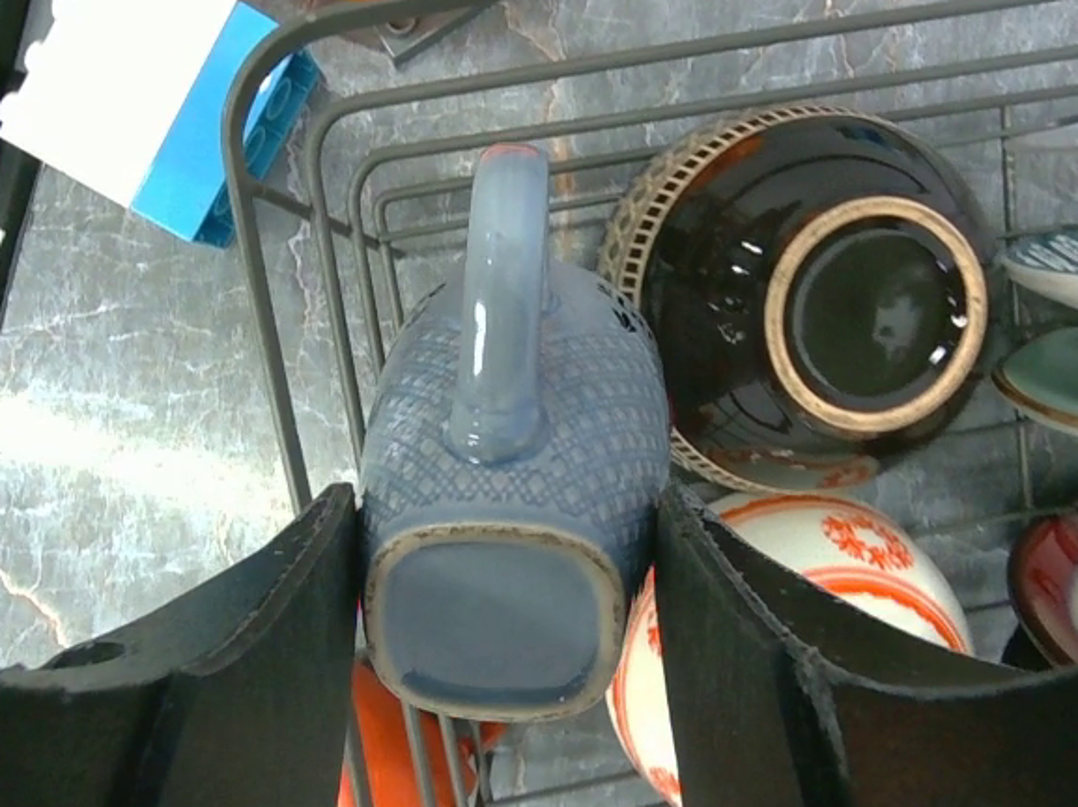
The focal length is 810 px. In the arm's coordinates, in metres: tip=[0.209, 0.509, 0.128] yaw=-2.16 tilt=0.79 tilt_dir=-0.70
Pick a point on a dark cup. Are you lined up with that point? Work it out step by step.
Dark cup: at (796, 232)
Where the gripper would land, going straight down: (512, 498)
Error right in the image: about 0.065 m
Error up in the image: about 0.052 m
Image right, in the arm's axes = (cos(yaw), sin(yaw)) = (cos(-2.16), sin(-2.16)) = (-0.556, -0.831)
Image up, in the arm's axes = (-sin(yaw), cos(yaw)) = (0.831, -0.556)
Move = error right * image right + error up * image up = 0.065 * (-0.556, -0.831) + 0.052 * (0.831, -0.556) = (0.007, -0.083) m
Goal = tip + move = (0.209, 0.509) + (0.007, -0.083) = (0.216, 0.426) m
Length of the move = sqrt(0.007^2 + (-0.083)^2) = 0.083 m
Lined up (within 0.02 m)? 0.083 >= 0.02, so no
